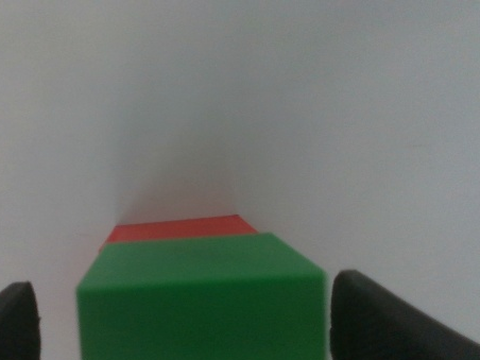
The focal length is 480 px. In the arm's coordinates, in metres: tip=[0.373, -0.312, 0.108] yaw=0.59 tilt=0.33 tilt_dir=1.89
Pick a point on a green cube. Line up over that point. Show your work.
Green cube: pixel (201, 308)
Where the gripper would land: (189, 316)
Gap right in the image ≈ -0.001 m
Gap up in the image ≈ 0.010 m
Image right, in the arm's axes = (cos(yaw), sin(yaw)) = (cos(0.59), sin(0.59)) = (0.831, 0.556)
Image up, in the arm's axes = (-sin(yaw), cos(yaw)) = (-0.556, 0.831)
Move = gap right × image right + gap up × image up = -0.001 × (0.831, 0.556) + 0.010 × (-0.556, 0.831) = (-0.006, 0.008) m
New position = tip + move = (0.373, -0.312) + (-0.006, 0.008) = (0.367, -0.304) m
Length of the move = √((-0.006)² + 0.008²) = 0.010 m
Lined up to begin with (within 0.02 m)? 0.010 < 0.02, so yes
